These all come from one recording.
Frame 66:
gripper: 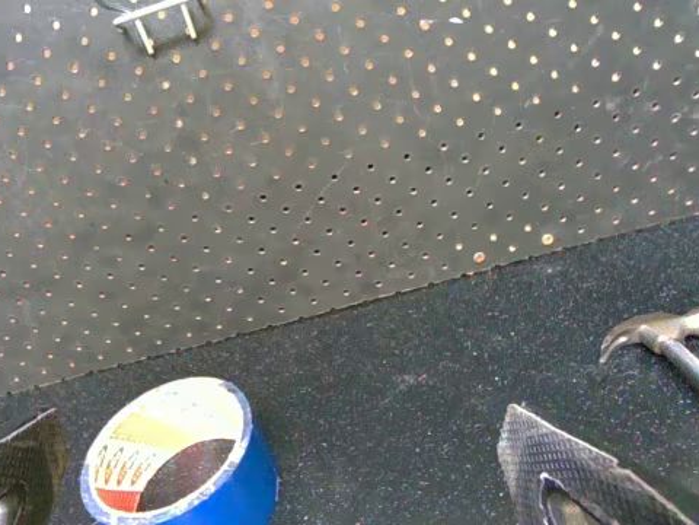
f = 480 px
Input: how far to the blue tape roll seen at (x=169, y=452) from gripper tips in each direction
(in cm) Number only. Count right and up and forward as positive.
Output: [-7.3, -16.6, 12.9]
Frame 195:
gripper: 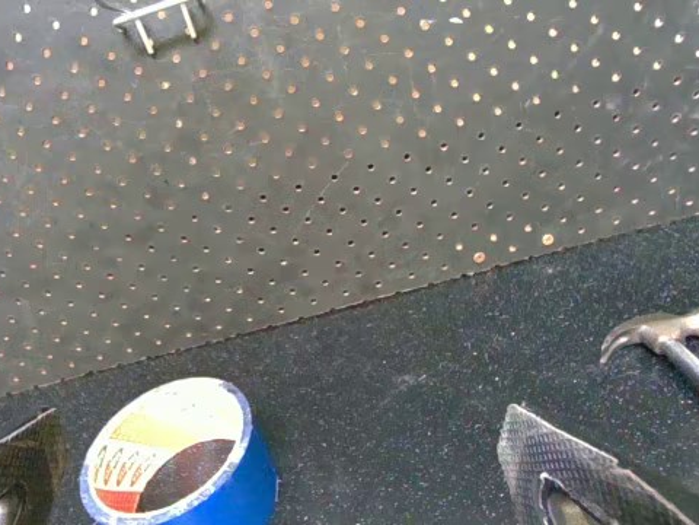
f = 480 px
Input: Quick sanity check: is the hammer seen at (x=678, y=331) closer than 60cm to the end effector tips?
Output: Yep.
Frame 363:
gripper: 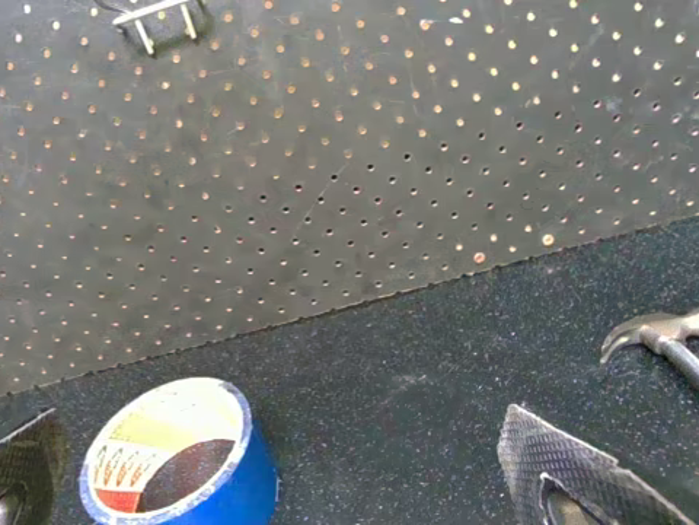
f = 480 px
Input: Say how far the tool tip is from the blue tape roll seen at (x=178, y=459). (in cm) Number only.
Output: 22.2
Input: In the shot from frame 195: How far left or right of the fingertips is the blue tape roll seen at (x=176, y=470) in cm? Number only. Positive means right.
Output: -6.6
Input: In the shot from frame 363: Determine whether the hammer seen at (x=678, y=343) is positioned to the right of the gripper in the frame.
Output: Yep.
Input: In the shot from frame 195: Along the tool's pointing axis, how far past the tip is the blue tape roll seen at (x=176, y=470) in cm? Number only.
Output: 12.0
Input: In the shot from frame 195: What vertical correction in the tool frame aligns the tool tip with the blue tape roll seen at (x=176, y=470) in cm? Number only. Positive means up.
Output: -17.0
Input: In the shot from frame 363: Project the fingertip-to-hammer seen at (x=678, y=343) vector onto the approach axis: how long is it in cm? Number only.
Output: 13.2
